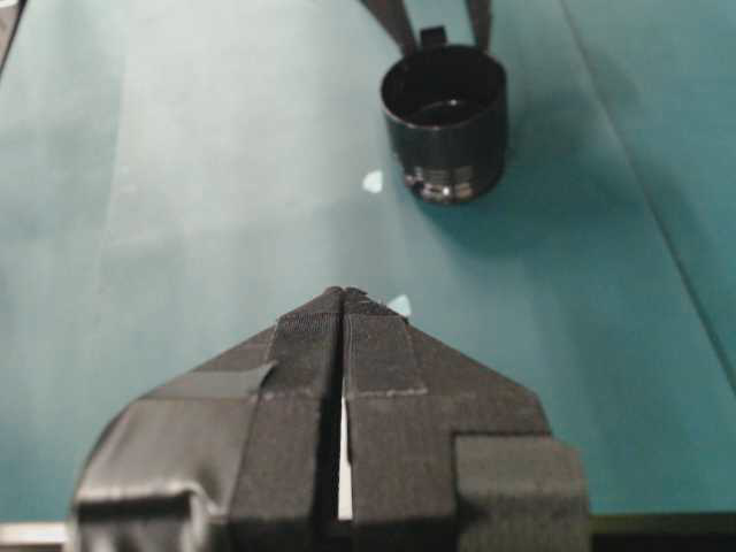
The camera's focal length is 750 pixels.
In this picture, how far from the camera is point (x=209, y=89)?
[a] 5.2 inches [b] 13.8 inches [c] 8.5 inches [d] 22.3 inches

d

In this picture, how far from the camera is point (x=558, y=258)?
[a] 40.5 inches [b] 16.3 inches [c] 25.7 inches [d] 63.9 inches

b

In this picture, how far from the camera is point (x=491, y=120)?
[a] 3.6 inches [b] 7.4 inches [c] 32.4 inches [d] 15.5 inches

d

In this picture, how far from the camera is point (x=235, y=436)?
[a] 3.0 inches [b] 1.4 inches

a

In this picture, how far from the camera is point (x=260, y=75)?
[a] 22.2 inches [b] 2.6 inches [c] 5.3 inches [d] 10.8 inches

a

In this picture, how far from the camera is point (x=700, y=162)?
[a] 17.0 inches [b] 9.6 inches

a

